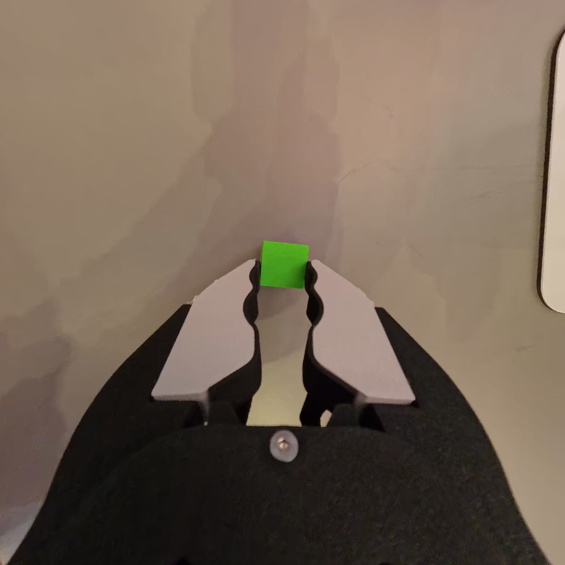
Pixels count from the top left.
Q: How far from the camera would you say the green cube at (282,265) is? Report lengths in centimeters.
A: 14.5 cm
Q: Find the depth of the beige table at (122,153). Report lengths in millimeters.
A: 165 mm
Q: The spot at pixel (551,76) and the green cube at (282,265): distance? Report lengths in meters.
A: 0.250 m
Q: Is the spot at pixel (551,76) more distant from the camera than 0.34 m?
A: no
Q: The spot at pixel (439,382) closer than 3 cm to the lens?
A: no
